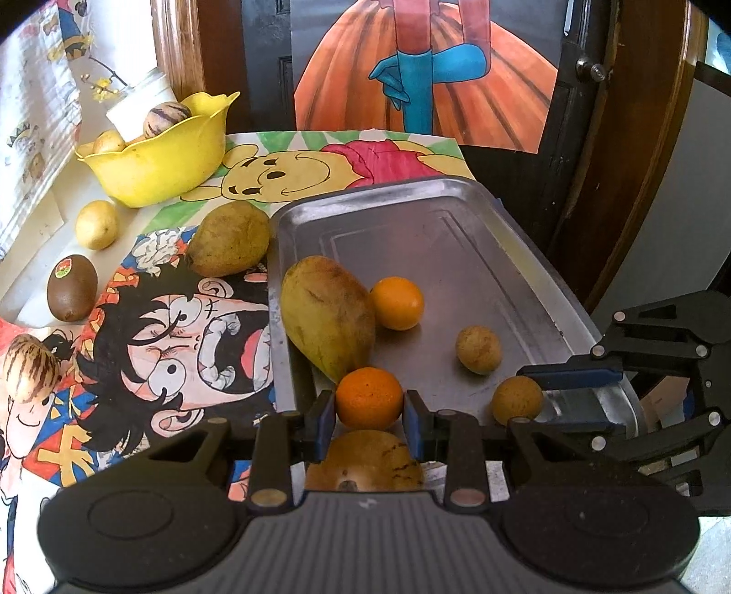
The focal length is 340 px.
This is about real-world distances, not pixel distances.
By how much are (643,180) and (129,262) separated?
868mm

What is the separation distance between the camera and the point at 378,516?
0.171 ft

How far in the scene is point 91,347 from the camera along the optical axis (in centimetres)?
19.9

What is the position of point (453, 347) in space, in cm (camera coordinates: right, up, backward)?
(5.3, -1.8, -20.6)

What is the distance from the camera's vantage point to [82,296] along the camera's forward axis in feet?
0.672

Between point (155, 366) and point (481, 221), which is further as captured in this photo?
point (481, 221)

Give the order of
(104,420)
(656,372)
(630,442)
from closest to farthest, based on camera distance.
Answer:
(630,442) → (656,372) → (104,420)

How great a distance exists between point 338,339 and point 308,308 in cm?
2.2

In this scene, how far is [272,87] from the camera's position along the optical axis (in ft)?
1.873

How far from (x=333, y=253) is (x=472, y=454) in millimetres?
211

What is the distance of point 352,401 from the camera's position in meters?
0.150

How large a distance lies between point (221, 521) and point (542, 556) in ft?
0.177

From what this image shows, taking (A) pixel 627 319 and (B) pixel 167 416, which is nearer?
(A) pixel 627 319

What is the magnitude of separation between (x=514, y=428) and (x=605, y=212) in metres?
0.812

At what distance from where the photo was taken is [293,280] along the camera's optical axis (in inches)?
7.00

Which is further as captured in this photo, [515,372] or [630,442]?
[515,372]

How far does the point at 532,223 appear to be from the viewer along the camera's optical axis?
878 millimetres

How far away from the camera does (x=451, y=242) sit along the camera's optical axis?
26.8 centimetres

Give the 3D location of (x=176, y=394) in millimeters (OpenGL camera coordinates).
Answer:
(-119, -47, -182)

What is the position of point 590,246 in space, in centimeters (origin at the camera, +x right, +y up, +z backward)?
(57.0, 18.0, -72.1)

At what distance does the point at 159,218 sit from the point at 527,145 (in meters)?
0.802

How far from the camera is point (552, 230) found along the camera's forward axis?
2.938 feet

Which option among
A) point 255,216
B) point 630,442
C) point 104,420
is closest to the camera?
point 630,442
